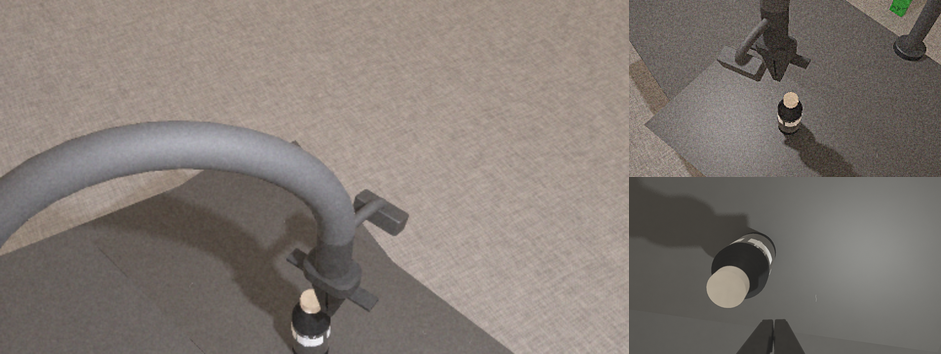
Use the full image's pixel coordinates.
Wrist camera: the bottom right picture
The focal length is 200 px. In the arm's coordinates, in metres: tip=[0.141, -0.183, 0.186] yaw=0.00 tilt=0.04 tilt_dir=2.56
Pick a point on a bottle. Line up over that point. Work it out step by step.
Bottle: pixel (741, 270)
Spot straight below the gripper: (784, 262)
Error right in the picture: about -0.029 m
Error up in the picture: about 0.028 m (measured in the arm's xy plane; from this camera angle, the point appears below the landing spot)
Picture right, in the arm's axes = (cos(yaw), sin(yaw)) = (cos(0.00), sin(0.00)) = (1.000, 0.000)
Picture up, in the arm's axes = (-sin(yaw), cos(yaw)) = (0.000, 1.000)
Move = error right * picture right + error up * picture up = -0.029 * (1.000, 0.000) + 0.028 * (0.000, 1.000) = (-0.029, 0.028) m
New position = tip + move = (0.141, -0.183) + (-0.029, 0.028) = (0.112, -0.155) m
Length of the move = sqrt((-0.029)^2 + 0.028^2) = 0.040 m
Lined up already (within 0.02 m)? 0.040 >= 0.02, so no
